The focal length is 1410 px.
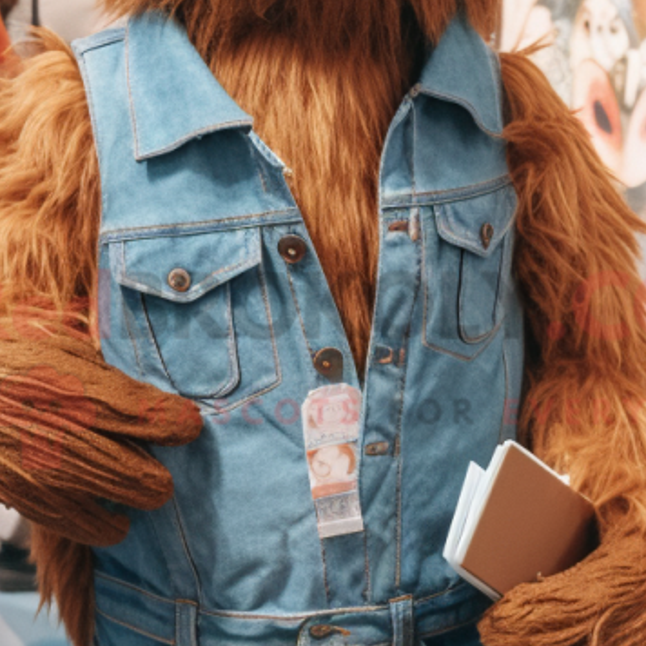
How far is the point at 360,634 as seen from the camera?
0.99m

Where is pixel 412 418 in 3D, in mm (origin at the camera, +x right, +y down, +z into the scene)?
(64, 68, 1001)

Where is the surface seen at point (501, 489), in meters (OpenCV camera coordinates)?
(0.12, 0.11, 0.93)

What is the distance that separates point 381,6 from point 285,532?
394 millimetres

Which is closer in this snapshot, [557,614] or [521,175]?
[557,614]

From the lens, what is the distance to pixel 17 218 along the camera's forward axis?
1026 millimetres

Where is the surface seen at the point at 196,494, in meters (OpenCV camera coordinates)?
(-0.09, 0.12, 0.99)

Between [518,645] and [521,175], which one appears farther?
[521,175]

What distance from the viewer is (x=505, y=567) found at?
0.95m

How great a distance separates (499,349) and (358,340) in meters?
0.13

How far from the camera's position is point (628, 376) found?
113 centimetres

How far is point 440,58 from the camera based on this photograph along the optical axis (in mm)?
1051

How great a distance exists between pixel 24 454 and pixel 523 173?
1.46ft

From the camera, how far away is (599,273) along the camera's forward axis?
1131 mm

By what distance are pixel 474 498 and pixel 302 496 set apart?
127mm

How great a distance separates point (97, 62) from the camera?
3.39 feet

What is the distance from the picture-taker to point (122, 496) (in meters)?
0.94

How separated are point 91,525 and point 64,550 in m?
0.15

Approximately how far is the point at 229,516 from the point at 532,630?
0.22 metres

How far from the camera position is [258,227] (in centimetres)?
98
